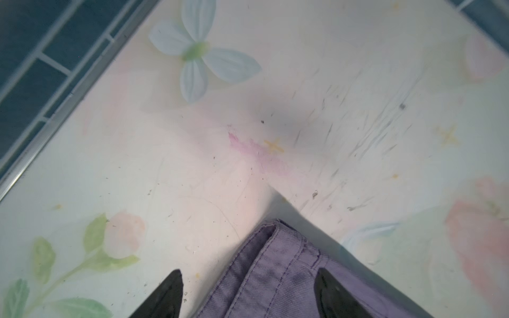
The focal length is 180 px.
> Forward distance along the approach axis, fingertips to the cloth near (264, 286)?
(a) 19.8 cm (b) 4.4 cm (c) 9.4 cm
(b) 4.4 cm
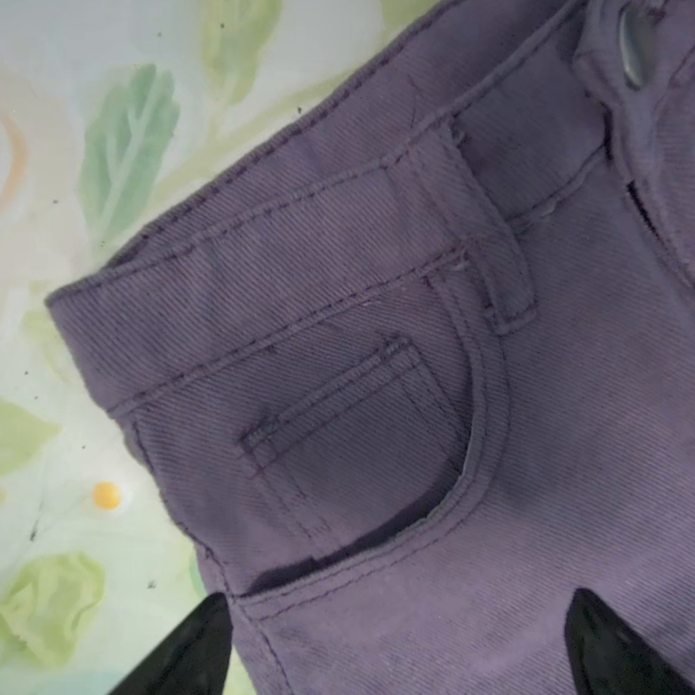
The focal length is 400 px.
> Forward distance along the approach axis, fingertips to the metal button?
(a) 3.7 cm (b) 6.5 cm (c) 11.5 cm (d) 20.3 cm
(b) 6.5 cm
